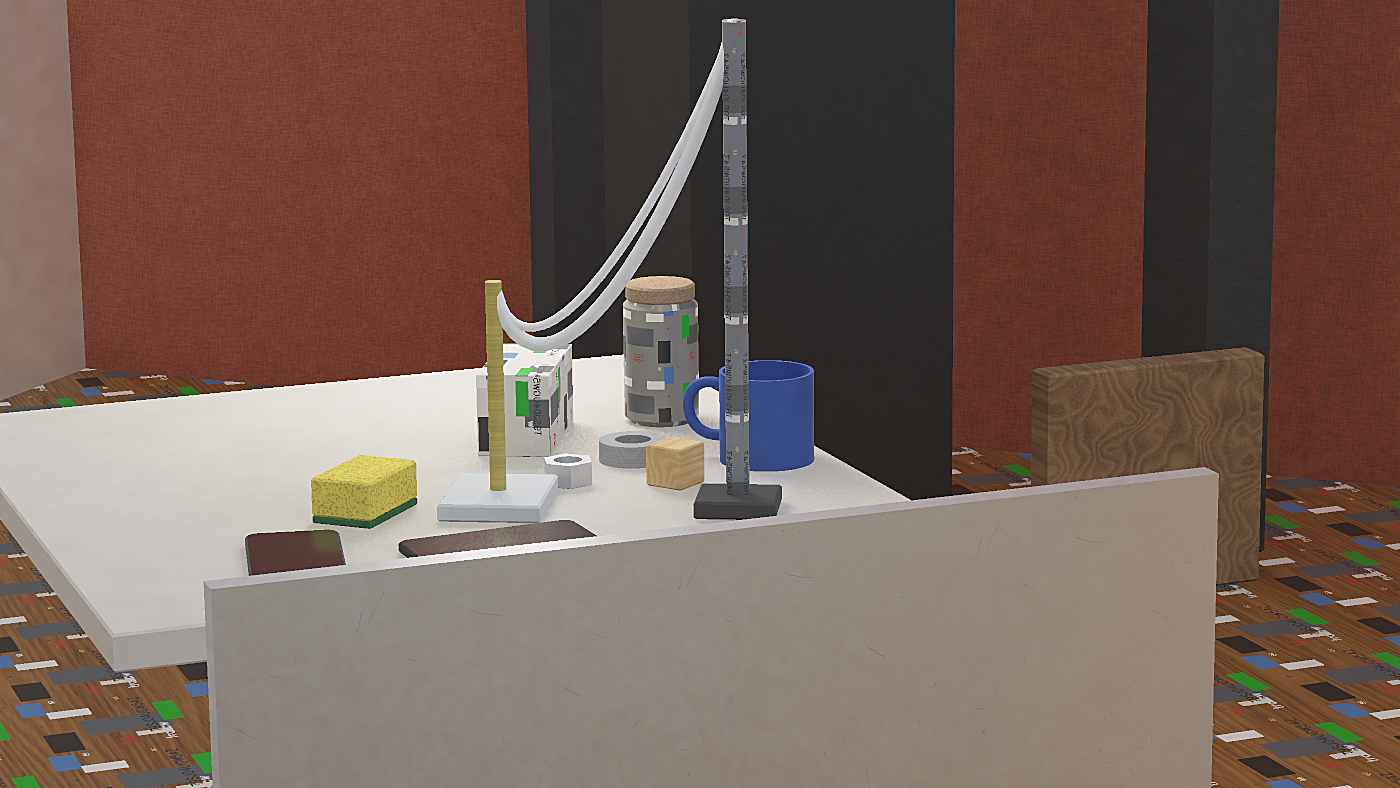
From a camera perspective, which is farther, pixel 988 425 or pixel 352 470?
pixel 988 425

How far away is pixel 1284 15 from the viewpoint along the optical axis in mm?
5322

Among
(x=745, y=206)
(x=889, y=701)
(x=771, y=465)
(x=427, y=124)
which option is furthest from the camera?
(x=427, y=124)

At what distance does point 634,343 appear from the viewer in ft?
10.334

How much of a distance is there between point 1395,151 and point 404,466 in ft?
9.139

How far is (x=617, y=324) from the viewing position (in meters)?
4.911

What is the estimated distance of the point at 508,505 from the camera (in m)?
2.844

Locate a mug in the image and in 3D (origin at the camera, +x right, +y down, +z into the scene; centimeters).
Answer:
(768, 414), at (5.9, 1.8, 299.0)

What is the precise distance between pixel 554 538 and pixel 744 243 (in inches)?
11.33

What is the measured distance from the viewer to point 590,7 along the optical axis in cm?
564.7

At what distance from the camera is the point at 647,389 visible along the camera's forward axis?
3.152 m

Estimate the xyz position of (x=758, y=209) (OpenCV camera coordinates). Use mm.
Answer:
(78, -247, 4631)

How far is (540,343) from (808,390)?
0.274 meters

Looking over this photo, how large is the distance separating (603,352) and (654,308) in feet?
8.697

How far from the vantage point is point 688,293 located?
314.6 centimetres

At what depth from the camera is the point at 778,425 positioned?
2.994 metres

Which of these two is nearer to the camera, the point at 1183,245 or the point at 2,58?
the point at 1183,245

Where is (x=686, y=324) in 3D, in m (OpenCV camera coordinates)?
(-0.012, -0.063, 3.146)
